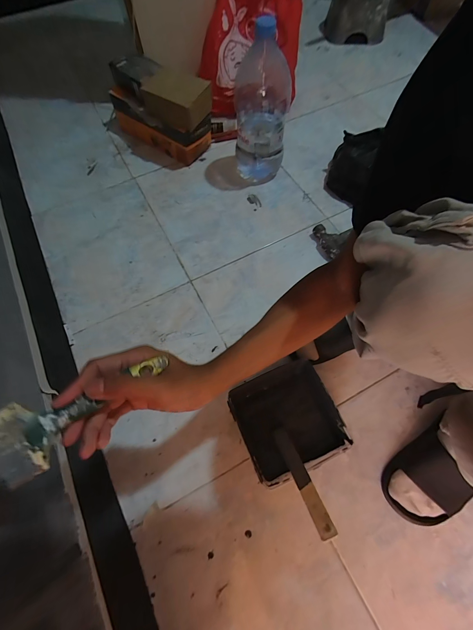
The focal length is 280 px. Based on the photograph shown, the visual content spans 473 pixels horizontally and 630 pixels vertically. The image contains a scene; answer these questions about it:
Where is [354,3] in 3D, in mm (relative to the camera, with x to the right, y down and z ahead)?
(416, -1096, 995)

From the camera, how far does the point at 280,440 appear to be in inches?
19.69

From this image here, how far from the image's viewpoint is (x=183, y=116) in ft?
2.299

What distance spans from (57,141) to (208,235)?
57.0 cm

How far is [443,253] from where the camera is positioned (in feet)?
0.577

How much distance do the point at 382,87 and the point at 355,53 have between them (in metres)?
0.253

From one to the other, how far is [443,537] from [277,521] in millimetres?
269

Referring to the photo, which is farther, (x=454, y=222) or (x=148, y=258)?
(x=148, y=258)

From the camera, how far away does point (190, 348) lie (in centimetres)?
59.8

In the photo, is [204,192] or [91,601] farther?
[204,192]

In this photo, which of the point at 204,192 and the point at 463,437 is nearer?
the point at 463,437

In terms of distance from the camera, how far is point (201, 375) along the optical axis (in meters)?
0.305

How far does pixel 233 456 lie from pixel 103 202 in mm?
709

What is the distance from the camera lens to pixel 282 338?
355 mm

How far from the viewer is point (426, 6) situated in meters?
1.065

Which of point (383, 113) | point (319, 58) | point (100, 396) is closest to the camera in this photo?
point (100, 396)

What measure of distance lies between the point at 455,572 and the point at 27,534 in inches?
23.78

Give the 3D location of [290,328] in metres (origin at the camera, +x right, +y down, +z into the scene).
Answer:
(0.068, 0.018, 0.359)

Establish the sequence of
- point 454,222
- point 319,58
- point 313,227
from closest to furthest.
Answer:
point 454,222, point 313,227, point 319,58

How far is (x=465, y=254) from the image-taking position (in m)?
0.168

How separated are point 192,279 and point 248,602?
586mm

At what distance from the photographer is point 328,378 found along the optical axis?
0.571 m

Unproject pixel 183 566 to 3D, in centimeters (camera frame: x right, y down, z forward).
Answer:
(-8.4, 40.2, 45.4)
